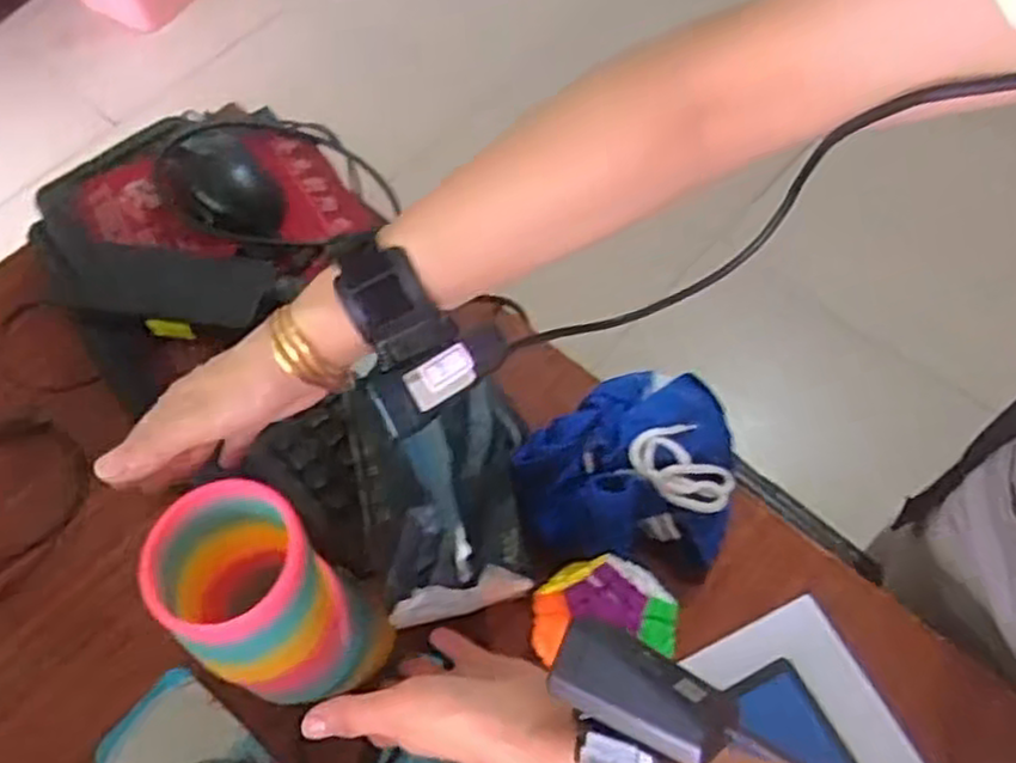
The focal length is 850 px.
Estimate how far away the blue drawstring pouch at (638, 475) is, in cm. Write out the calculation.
Opposite edges: (512, 475), (735, 475)
Real size: about 14.9 cm
Apparent size = 735 - 512 = 223 px
Distance from the camera = focal length * real size / apparent size = 850 * 14.9 / 223 = 56.8 cm
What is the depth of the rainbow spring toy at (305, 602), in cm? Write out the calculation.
Opposite edges: (174, 501), (348, 692)
Real size: about 14.8 cm
Apparent size = sqrt((348 - 174)^2 + (692 - 501)^2) = 258 px
Distance from the camera = focal length * real size / apparent size = 850 * 14.8 / 258 = 48.8 cm
